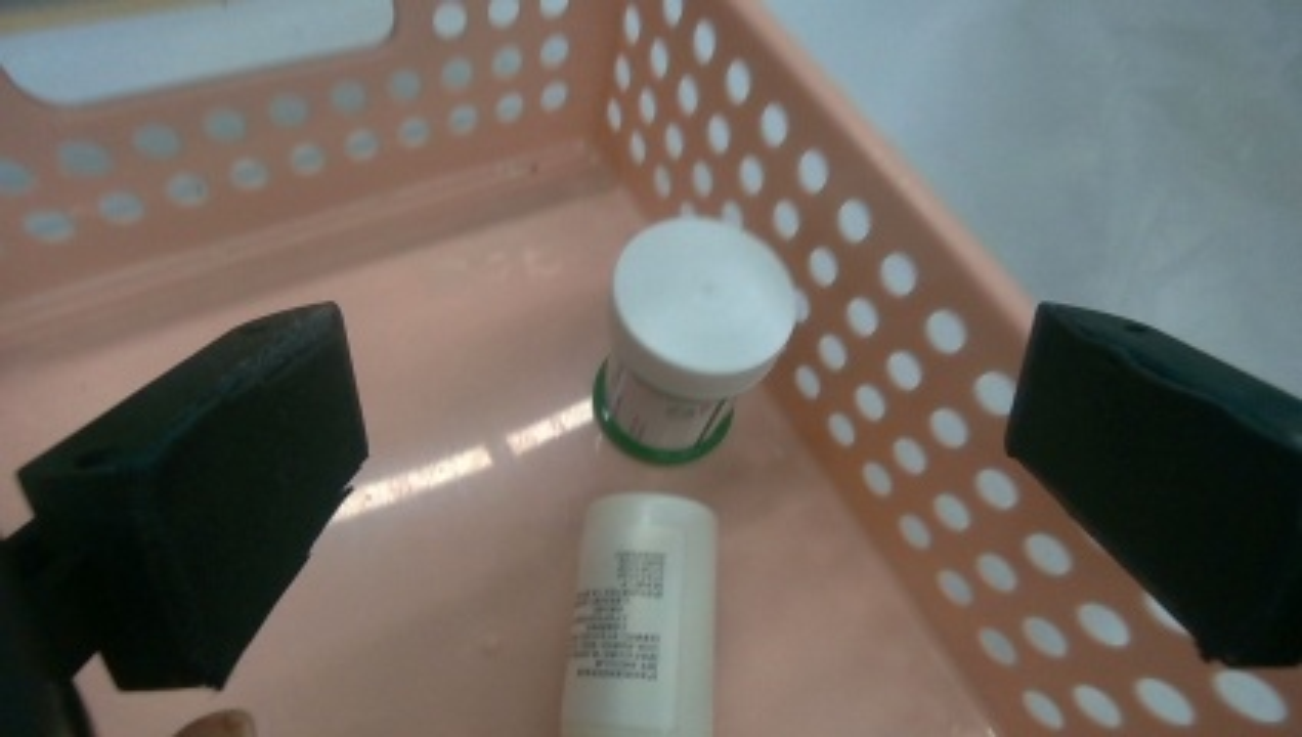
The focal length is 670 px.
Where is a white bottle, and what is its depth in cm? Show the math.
Pixel: (643, 624)
Edges: (571, 613), (712, 616)
Span in the image = √((712 − 571)² + (616 − 613)²) = 141 px
Real span ≈ 3.0 cm
Distance from the camera = focal length × real span / span in the image = 670 × 3.0 / 141 = 14.3 cm
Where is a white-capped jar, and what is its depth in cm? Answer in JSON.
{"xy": [692, 330], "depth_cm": 13.7}
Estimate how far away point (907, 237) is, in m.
0.131
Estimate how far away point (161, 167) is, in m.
0.162
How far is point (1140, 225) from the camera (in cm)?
25.5
